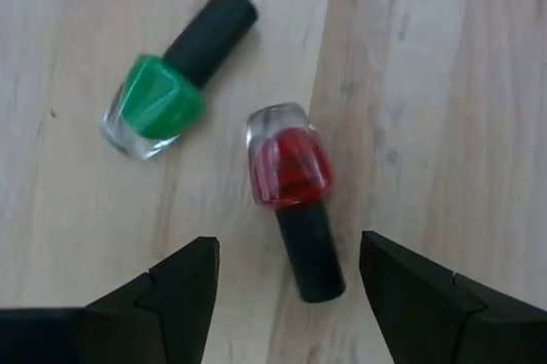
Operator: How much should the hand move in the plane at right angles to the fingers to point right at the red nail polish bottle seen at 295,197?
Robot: Right by 0.001 m and up by 0.018 m.
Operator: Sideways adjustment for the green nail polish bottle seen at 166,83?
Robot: Left by 0.038 m.
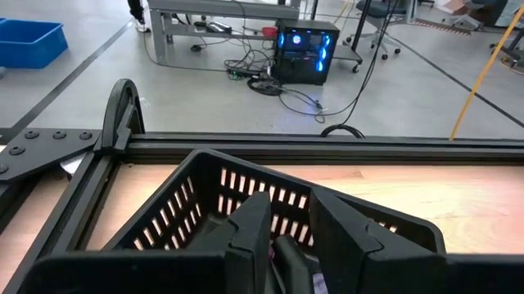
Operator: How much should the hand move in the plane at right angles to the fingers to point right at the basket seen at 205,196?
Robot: Left by 0.052 m and down by 0.039 m.
